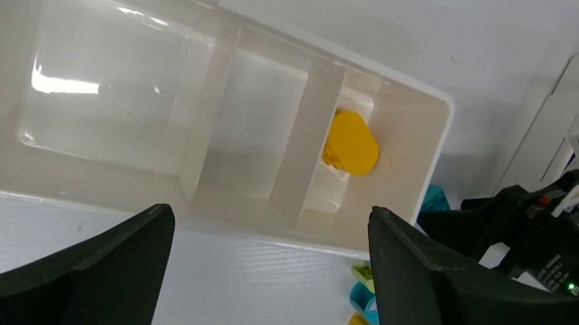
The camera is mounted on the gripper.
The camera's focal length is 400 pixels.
Question: As seen from the camera, a string stretched from the yellow lego near column 350, row 140 to the gripper would run in which direction, left or right?
Answer: Left.

Question: As the wrist camera sees it, which direction, left or right, brings the gripper toward contact with the yellow lego near column 350, row 140?
Answer: Right.

